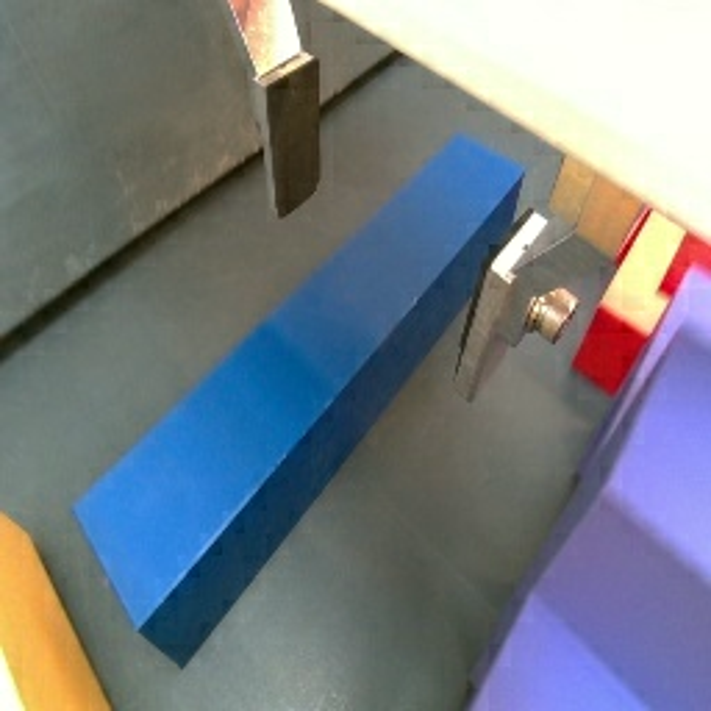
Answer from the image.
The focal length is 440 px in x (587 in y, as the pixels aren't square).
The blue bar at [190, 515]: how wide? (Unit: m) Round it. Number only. 0.05
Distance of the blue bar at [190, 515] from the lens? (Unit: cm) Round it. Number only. 12
